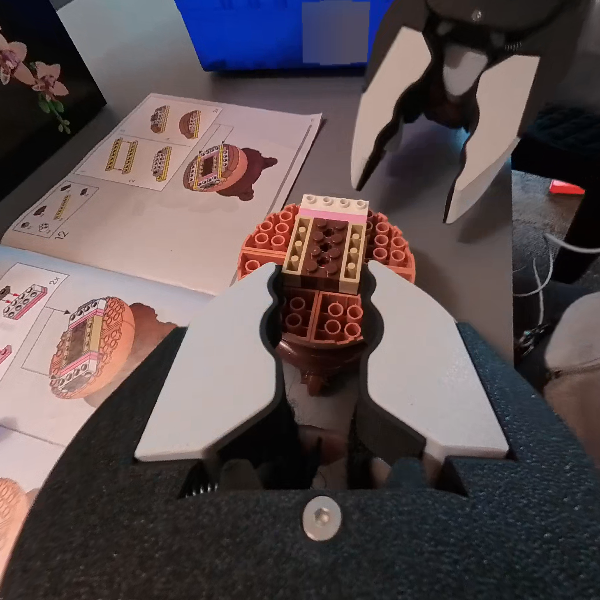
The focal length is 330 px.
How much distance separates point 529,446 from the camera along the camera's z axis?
60mm

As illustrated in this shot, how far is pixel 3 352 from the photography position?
19.7 centimetres

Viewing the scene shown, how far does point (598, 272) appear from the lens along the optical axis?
953 millimetres

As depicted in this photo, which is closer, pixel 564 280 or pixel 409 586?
pixel 409 586

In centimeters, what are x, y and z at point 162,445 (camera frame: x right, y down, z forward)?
(-2.6, 2.8, 6.8)

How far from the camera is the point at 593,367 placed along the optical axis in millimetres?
184

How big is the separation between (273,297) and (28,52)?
0.298 meters

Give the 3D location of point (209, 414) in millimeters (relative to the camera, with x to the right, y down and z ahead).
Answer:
(-18, 24, 72)

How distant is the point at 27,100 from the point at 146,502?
1.069 ft

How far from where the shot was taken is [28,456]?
0.564 feet

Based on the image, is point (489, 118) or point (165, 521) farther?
point (489, 118)

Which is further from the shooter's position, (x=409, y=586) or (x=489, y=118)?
(x=489, y=118)

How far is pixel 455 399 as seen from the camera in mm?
70

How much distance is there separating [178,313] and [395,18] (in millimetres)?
212

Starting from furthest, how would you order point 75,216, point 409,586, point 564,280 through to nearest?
point 564,280 > point 75,216 > point 409,586

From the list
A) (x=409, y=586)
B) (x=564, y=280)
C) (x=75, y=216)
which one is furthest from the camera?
(x=564, y=280)

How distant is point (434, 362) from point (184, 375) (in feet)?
0.199

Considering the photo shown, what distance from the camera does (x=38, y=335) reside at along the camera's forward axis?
0.199 m

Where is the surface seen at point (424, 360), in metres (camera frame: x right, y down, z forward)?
(0.031, 0.015, 0.080)

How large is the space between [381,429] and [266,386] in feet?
0.088

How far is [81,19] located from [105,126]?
25.3cm

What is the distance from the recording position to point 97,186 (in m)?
0.266

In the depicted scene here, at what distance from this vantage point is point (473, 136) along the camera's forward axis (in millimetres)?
173
